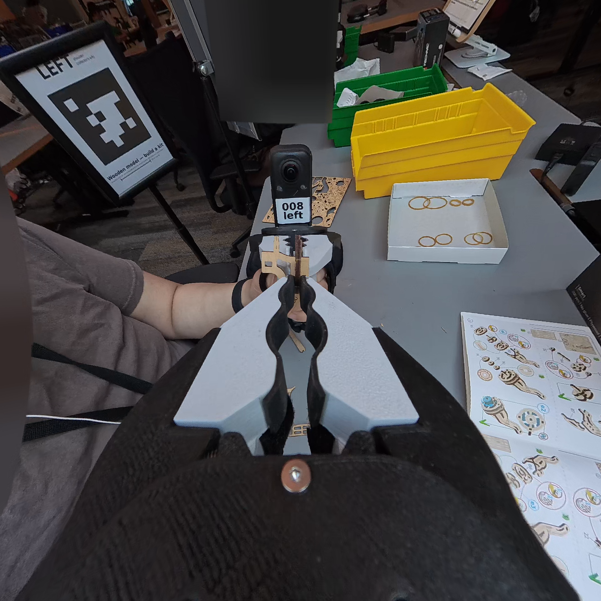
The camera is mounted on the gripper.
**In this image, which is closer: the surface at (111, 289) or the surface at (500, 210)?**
The surface at (111, 289).

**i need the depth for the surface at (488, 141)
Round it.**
0.44 meters.

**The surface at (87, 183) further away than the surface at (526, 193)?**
Yes.

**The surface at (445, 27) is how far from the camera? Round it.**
0.82 meters.

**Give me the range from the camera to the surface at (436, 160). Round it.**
0.48 meters.

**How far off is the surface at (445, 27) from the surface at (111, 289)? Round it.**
1.23 meters.

